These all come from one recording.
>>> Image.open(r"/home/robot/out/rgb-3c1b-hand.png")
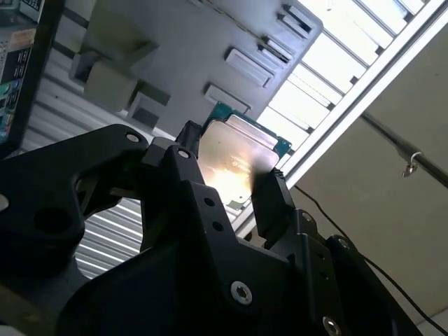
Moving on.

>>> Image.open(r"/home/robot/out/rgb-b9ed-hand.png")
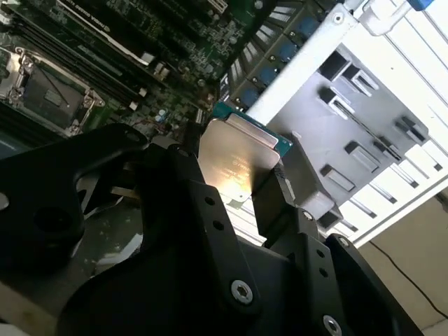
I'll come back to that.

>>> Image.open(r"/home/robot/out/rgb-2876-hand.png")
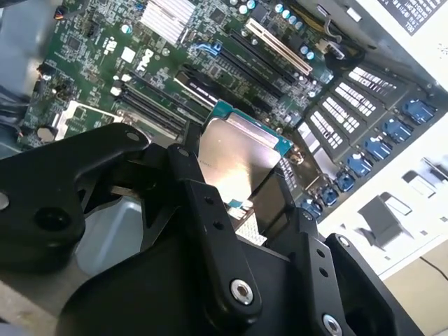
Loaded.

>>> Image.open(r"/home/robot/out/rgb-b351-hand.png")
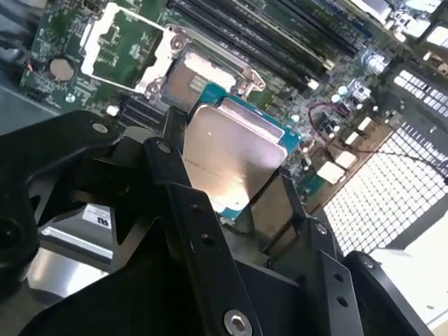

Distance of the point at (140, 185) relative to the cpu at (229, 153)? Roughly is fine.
4 cm.
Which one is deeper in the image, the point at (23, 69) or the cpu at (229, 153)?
The point at (23, 69).
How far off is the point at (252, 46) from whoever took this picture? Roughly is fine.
31 cm.
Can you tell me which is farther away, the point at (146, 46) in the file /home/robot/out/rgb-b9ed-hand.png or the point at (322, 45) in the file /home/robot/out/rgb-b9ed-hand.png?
The point at (146, 46) in the file /home/robot/out/rgb-b9ed-hand.png.
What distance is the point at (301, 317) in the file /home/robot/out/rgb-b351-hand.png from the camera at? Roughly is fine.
8 cm.
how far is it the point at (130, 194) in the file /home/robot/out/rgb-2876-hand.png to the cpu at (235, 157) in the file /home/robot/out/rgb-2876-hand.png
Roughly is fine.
6 cm.
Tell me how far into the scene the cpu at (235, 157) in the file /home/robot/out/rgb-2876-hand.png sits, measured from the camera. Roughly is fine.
14 cm.
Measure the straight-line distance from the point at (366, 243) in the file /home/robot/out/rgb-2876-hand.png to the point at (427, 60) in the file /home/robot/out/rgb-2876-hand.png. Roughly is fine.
41 cm.
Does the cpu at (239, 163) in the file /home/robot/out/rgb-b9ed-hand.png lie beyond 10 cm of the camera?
Yes.
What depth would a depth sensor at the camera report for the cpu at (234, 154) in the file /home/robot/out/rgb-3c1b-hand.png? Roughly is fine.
14 cm.
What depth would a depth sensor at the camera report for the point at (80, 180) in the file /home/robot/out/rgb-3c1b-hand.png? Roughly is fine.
8 cm.
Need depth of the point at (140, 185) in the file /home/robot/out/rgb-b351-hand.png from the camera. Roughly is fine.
10 cm.
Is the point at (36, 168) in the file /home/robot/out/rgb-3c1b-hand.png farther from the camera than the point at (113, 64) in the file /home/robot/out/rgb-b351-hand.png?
No.
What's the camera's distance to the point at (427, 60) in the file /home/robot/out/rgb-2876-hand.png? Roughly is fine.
17 cm.
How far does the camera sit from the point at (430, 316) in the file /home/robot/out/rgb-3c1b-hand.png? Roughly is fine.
208 cm.
